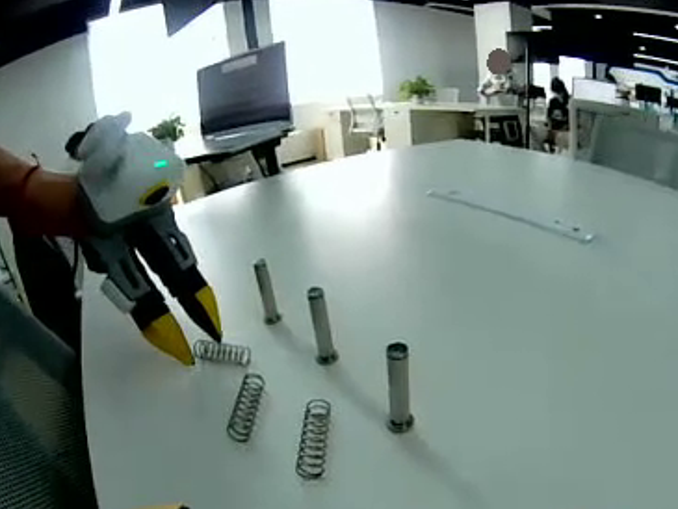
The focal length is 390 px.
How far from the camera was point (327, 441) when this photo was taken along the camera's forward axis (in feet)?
0.711

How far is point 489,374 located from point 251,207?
1.871 ft

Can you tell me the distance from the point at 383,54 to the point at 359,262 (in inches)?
210.43

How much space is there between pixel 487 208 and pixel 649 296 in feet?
0.974

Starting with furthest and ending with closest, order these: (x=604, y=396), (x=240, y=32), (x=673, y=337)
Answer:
1. (x=240, y=32)
2. (x=673, y=337)
3. (x=604, y=396)

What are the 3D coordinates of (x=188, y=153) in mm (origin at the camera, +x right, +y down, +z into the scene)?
(-395, -281, 975)

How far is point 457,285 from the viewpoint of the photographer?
373mm

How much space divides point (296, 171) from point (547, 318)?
30.64 inches

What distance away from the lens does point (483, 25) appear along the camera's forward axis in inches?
199.85

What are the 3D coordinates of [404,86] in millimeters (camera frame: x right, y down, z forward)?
(732, -2028, 4357)

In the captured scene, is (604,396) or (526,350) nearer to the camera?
(604,396)

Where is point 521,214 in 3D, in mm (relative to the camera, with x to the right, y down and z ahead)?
(269, -69, 546)

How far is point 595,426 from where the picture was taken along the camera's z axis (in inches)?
7.56

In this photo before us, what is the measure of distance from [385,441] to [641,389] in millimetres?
193

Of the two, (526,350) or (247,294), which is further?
(247,294)

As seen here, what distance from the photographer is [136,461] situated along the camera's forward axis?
0.211 m

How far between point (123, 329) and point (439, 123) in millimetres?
4061

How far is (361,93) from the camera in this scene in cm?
495.3

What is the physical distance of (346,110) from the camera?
4.526 meters

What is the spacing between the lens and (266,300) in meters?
0.338

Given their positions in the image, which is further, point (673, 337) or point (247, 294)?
point (247, 294)

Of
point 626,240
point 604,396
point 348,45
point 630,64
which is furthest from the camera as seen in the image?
point 348,45

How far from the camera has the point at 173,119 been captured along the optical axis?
3.039m
